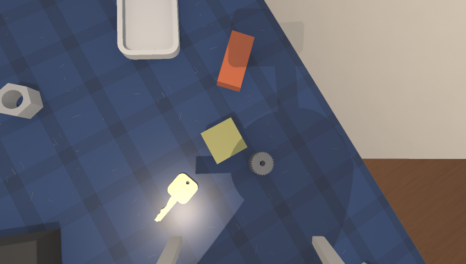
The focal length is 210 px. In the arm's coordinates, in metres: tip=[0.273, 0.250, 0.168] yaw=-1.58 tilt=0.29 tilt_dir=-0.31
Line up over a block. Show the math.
Block: pixel (223, 140)
Where the gripper would land: (230, 199)
Gap right in the picture ≈ -0.010 m
Gap up in the picture ≈ 0.066 m
Picture right, in the arm's axes = (cos(yaw), sin(yaw)) = (cos(-1.58), sin(-1.58)) = (-0.009, -1.000)
Picture up, in the arm's axes = (-sin(yaw), cos(yaw)) = (1.000, -0.009)
Move = gap right * picture right + gap up * picture up = -0.010 * (-0.009, -1.000) + 0.066 * (1.000, -0.009) = (0.066, 0.009) m
Target = tip + move = (0.273, 0.250) + (0.066, 0.009) = (0.339, 0.259) m
Distance to move = sqrt(0.066^2 + 0.009^2) = 0.067 m
Lined up before the move (within 0.02 m)? 0.067 >= 0.02, so no
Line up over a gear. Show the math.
Gear: pixel (265, 163)
Where the gripper would land: (230, 199)
Gap right in the picture ≈ 0.038 m
Gap up in the picture ≈ 0.042 m
Picture right, in the arm's axes = (cos(yaw), sin(yaw)) = (cos(-1.58), sin(-1.58)) = (-0.009, -1.000)
Picture up, in the arm's axes = (-sin(yaw), cos(yaw)) = (1.000, -0.009)
Move = gap right * picture right + gap up * picture up = 0.038 * (-0.009, -1.000) + 0.042 * (1.000, -0.009) = (0.042, -0.038) m
Target = tip + move = (0.273, 0.250) + (0.042, -0.038) = (0.315, 0.212) m
Distance to move = sqrt(0.042^2 + (-0.038)^2) = 0.057 m
Lined up before the move (within 0.02 m)? 0.057 >= 0.02, so no
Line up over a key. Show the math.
Key: pixel (178, 193)
Where the gripper would land: (230, 199)
Gap right in the picture ≈ -0.058 m
Gap up in the picture ≈ 0.008 m
Picture right, in the arm's axes = (cos(yaw), sin(yaw)) = (cos(-1.58), sin(-1.58)) = (-0.009, -1.000)
Picture up, in the arm's axes = (-sin(yaw), cos(yaw)) = (1.000, -0.009)
Move = gap right * picture right + gap up * picture up = -0.058 * (-0.009, -1.000) + 0.008 * (1.000, -0.009) = (0.009, 0.058) m
Target = tip + move = (0.273, 0.250) + (0.009, 0.058) = (0.282, 0.308) m
Distance to move = sqrt(0.009^2 + 0.058^2) = 0.059 m
Lined up before the move (within 0.02 m)? 0.059 >= 0.02, so no
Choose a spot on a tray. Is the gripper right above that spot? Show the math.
Tray: pixel (148, 28)
Where the gripper would land: (230, 199)
Gap right in the picture ≈ -0.100 m
Gap up in the picture ≈ 0.203 m
Picture right, in the arm's axes = (cos(yaw), sin(yaw)) = (cos(-1.58), sin(-1.58)) = (-0.009, -1.000)
Picture up, in the arm's axes = (-sin(yaw), cos(yaw)) = (1.000, -0.009)
Move = gap right * picture right + gap up * picture up = -0.100 * (-0.009, -1.000) + 0.203 * (1.000, -0.009) = (0.204, 0.098) m
Target = tip + move = (0.273, 0.250) + (0.204, 0.098) = (0.477, 0.348) m
Distance to move = sqrt(0.204^2 + 0.098^2) = 0.226 m
Lined up (within 0.02 m)? 0.226 >= 0.02, so no
